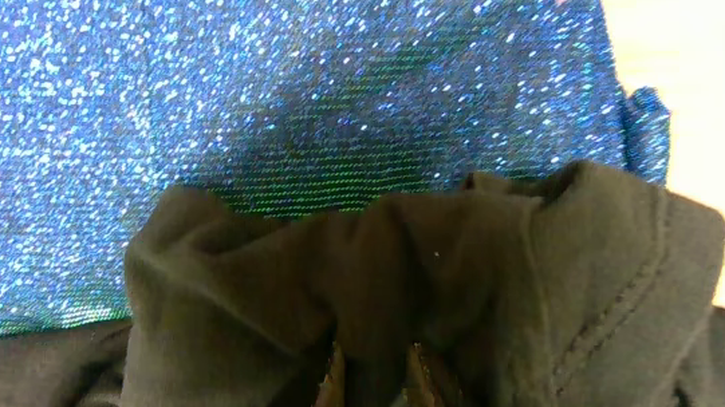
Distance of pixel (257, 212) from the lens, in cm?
roughly 13.6 centimeters
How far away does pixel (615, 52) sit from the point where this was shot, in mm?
roughly 143 millimeters
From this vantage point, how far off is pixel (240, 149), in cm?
roughly 13.4 centimeters
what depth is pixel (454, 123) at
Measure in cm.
roughly 13.2 centimeters
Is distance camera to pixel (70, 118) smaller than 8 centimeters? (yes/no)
no
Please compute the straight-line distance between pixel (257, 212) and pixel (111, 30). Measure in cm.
roughly 6.9 centimeters
